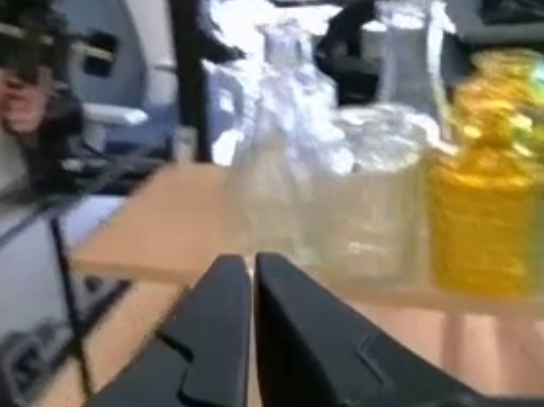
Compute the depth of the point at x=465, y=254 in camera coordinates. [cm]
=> Roughly 36.0 cm.
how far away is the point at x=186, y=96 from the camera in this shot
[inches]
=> I'd say 32.6 in.
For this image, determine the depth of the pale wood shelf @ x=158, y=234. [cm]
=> 45.2 cm.
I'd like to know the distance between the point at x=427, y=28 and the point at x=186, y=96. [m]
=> Straight line: 0.420 m.
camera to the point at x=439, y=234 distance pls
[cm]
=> Its depth is about 36.6 cm.
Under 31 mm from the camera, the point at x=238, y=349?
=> No.
